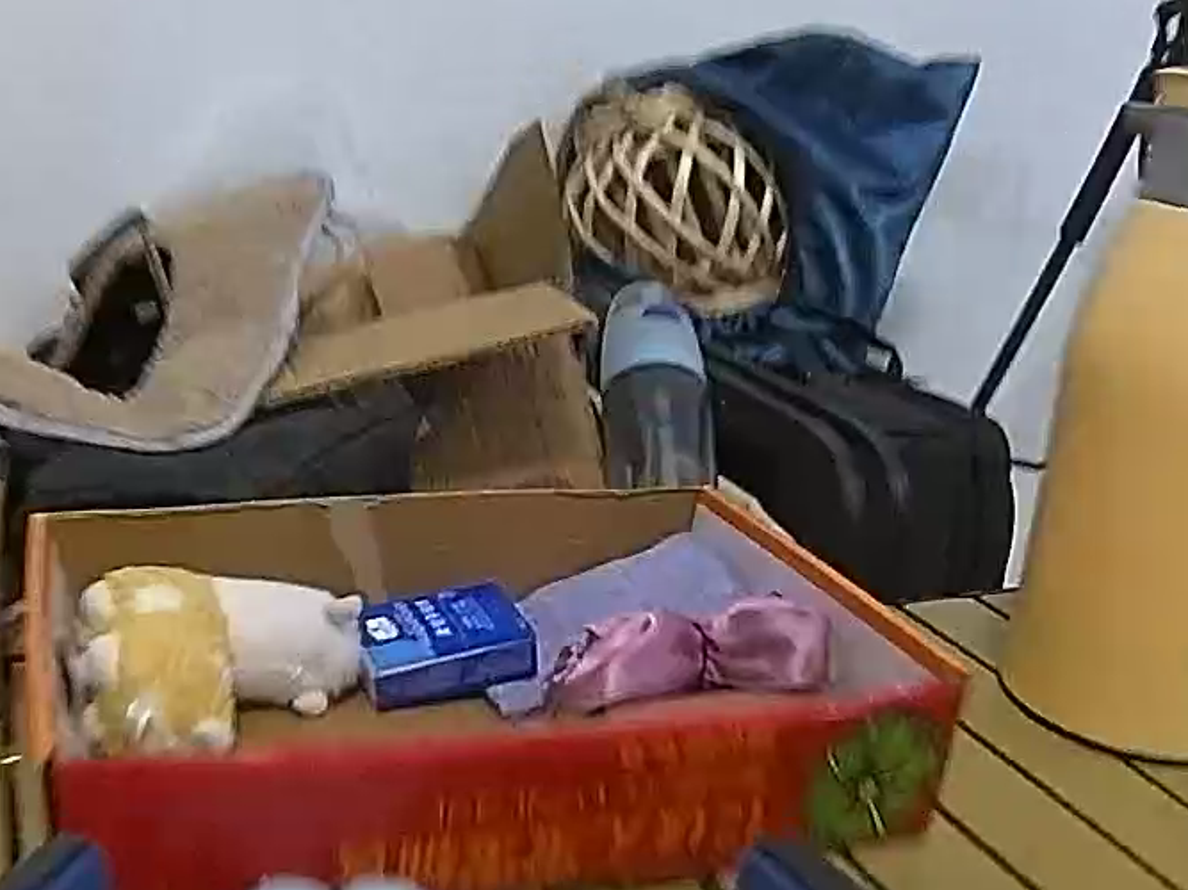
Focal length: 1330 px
The side of the image the blue tissue pack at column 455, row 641 must move toward to reach the purple satin bow is the right.
In this photo, the way the red box at column 474, row 801 must go, left or right, to reach the purple satin bow is right.
Looking at the image, the red box at column 474, row 801 is positioned relative to the purple satin bow in this vertical direction: down.
the on-screen vertical direction for getting the blue tissue pack to the red box at column 474, row 801 is down
